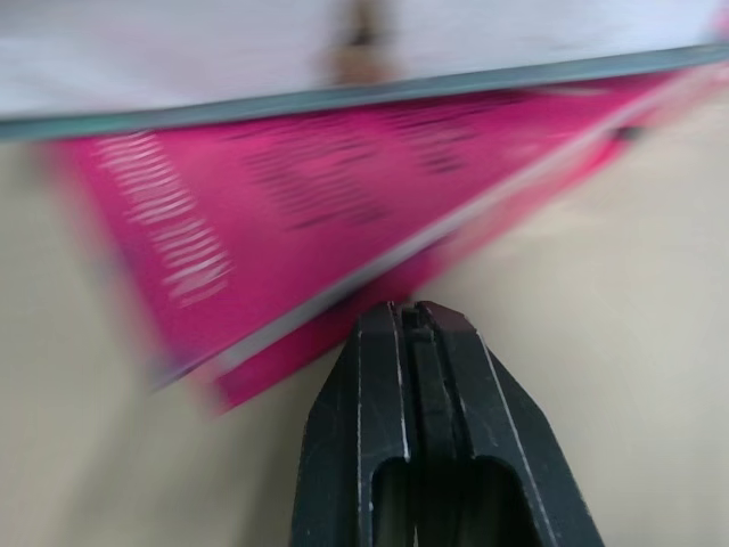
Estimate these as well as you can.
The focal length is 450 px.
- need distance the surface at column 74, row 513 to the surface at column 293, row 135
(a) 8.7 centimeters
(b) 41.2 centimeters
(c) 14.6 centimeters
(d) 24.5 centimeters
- a
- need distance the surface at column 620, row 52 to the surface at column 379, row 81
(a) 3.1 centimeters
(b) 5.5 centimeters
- b
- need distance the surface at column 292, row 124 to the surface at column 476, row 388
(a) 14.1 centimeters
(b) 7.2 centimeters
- b
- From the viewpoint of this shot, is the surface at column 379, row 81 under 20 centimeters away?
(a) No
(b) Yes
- b
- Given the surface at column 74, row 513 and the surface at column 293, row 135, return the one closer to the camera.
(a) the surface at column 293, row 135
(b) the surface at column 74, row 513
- b
